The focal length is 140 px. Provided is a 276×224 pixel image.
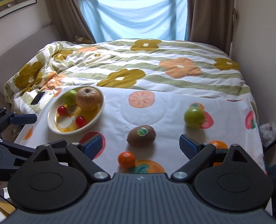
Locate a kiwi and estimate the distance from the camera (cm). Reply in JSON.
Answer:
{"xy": [141, 135], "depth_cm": 28.8}

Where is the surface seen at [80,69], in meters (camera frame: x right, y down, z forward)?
(-0.472, -0.345, 0.995)

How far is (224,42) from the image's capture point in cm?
108.5

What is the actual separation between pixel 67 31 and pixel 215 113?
191.6 cm

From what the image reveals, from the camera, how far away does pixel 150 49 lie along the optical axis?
1.06 meters

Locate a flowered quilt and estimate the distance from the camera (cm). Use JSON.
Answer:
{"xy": [138, 68], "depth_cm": 86.5}

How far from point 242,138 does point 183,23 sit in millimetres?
1475

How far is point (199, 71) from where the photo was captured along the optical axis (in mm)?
807

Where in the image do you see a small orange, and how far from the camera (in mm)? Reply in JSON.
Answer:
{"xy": [126, 160], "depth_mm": 261}

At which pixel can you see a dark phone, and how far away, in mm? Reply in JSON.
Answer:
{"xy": [37, 98], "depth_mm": 783}

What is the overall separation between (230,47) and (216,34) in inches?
8.28

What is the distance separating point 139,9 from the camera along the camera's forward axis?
121.2 cm

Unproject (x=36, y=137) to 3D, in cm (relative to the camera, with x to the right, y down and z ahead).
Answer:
(-32.8, 8.8, 34.1)

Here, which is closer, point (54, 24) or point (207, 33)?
point (207, 33)

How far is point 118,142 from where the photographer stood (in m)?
0.32

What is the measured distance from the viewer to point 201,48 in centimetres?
101.4

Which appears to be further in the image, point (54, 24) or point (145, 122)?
point (54, 24)

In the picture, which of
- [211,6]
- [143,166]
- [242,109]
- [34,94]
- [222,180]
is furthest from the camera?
[211,6]

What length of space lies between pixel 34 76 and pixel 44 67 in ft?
0.38

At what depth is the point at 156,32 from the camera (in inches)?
54.78

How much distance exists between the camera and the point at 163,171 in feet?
0.86

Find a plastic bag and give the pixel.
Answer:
[267,131]
